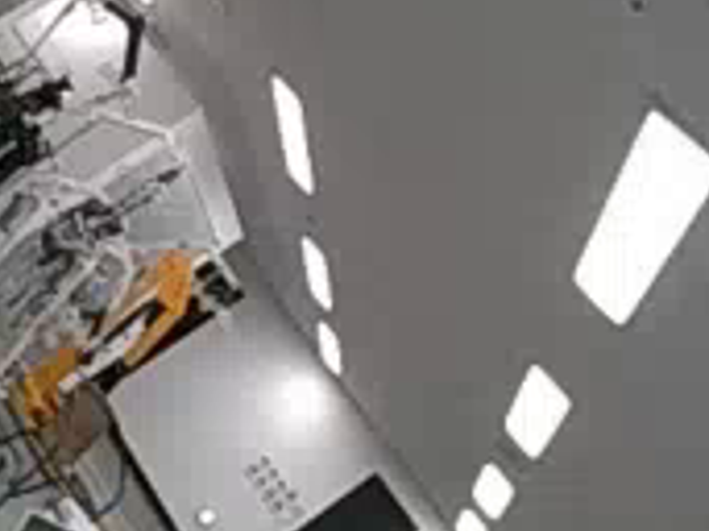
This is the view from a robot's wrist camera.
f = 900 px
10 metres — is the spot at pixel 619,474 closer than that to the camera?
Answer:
Yep.
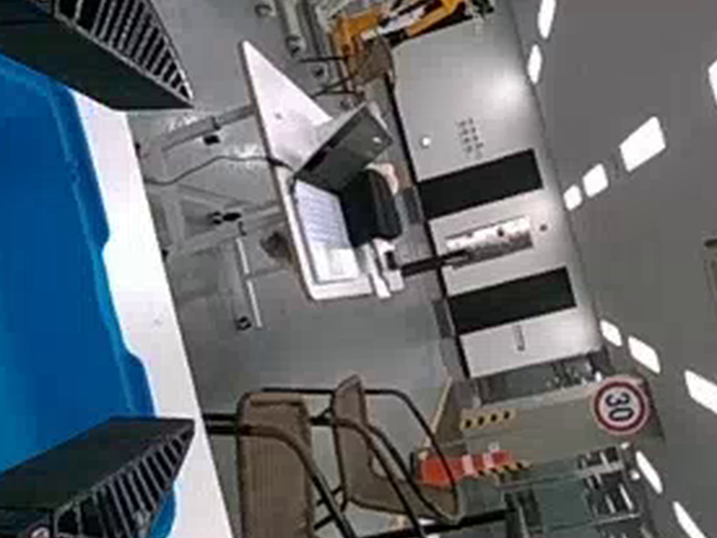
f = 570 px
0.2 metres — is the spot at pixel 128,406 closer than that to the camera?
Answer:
Nope.
